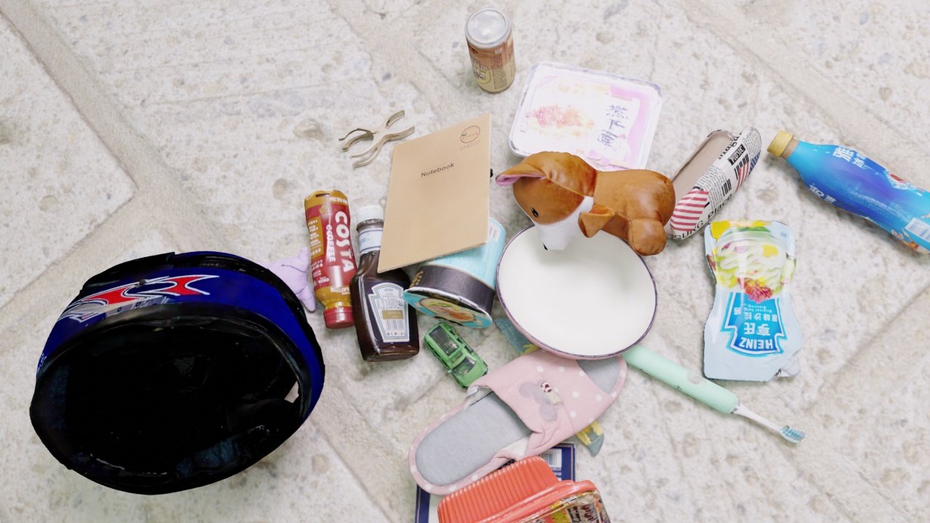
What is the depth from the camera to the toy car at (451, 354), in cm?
81.3
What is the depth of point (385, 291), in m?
0.808
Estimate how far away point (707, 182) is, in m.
0.763
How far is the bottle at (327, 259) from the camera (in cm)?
85.2
